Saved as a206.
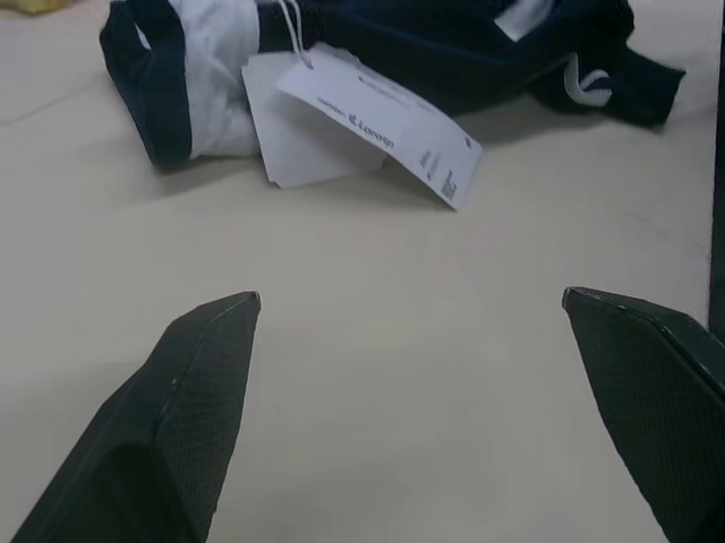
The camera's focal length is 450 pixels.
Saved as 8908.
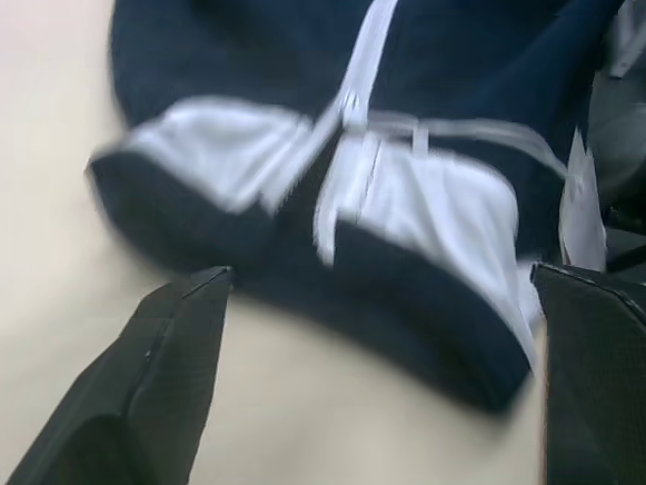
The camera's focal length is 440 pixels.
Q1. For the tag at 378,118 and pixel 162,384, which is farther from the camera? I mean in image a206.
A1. tag at 378,118

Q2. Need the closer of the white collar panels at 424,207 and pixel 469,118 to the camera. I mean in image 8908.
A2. white collar panels at 424,207

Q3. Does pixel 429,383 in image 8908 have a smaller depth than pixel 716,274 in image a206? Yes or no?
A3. Yes.

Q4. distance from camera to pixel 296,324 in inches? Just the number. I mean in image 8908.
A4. 6.7

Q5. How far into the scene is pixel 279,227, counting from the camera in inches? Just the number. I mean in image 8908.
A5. 7.1

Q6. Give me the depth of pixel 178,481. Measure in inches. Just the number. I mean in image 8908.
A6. 2.7

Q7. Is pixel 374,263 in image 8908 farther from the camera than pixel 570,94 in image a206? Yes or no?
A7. No.

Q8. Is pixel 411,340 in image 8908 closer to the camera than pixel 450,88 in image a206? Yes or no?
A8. Yes.

